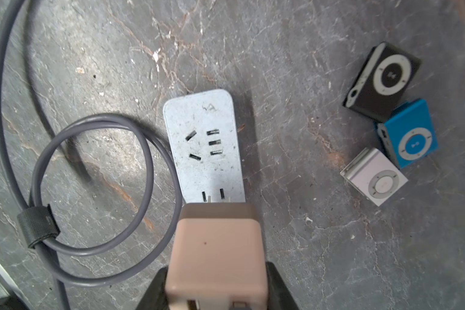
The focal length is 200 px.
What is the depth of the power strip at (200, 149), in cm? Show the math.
Real size ≈ 4.4 cm
Edges: (172, 154), (238, 144)
Size in the image = √((238 - 172)² + (154 - 144)²) = 67 px
Distance from the camera = focal length × real size / size in the image = 200 × 4.4 / 67 = 13.1 cm
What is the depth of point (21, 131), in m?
0.158
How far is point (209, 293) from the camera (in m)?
0.075
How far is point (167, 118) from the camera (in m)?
0.127
